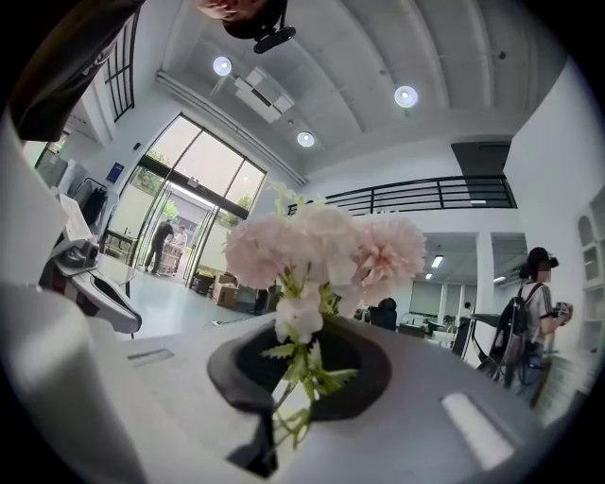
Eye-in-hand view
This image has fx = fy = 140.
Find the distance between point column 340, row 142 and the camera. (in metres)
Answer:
4.59
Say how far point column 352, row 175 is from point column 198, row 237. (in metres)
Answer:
5.07
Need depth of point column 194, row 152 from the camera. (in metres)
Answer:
3.27
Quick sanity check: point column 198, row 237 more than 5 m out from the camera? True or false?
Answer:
False
